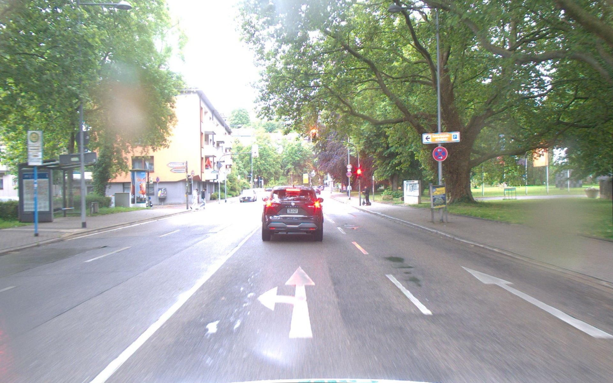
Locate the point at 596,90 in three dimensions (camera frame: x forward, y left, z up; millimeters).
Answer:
(24955, -13796, 4523)

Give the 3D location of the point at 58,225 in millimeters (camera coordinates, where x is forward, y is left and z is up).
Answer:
(22105, 10856, -1527)

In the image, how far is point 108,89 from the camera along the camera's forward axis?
2882 cm

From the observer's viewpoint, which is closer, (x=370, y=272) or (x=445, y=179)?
(x=370, y=272)

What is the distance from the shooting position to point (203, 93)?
189 feet

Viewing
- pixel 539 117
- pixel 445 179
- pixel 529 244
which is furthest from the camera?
pixel 445 179

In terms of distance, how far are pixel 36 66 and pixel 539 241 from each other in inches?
711

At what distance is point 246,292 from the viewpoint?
7.80 metres

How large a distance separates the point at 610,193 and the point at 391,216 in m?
23.3

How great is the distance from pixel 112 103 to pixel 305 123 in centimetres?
1446

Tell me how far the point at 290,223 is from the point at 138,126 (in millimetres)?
21124

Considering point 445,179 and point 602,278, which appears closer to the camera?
point 602,278

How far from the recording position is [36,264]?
38.7 ft

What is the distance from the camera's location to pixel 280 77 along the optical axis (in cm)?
3193

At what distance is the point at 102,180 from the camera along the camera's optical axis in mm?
39095

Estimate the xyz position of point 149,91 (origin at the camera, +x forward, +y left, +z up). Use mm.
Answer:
(32276, 10138, 5782)

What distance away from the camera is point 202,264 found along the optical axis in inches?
415

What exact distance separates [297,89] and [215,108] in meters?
38.3

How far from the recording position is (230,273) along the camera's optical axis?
9.48 m

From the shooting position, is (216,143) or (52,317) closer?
(52,317)

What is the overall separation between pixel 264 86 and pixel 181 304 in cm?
2531

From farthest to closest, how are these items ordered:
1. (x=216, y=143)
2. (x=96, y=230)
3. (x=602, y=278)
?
(x=216, y=143), (x=96, y=230), (x=602, y=278)

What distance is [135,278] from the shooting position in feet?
30.0
